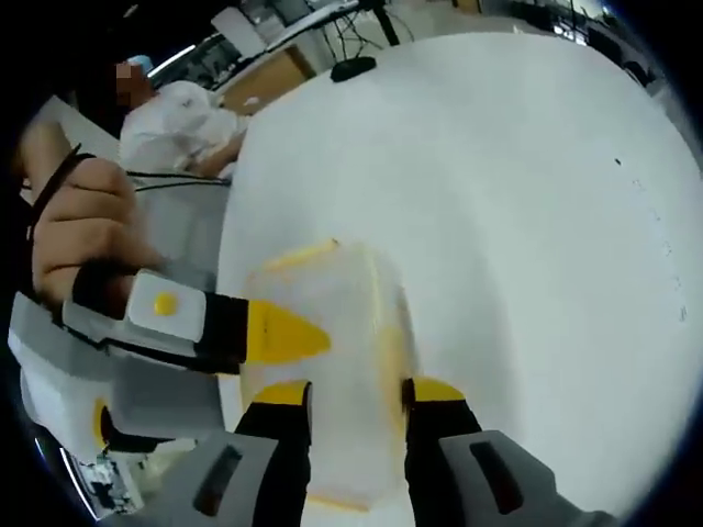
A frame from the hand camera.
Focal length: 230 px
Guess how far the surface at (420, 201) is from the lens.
21.5 cm.
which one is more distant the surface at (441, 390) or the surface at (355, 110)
The surface at (355, 110).
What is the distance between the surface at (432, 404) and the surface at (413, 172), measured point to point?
22.0 cm.
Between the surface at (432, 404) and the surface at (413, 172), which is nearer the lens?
The surface at (432, 404).
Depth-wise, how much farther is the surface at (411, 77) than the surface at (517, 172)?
10.9 cm.
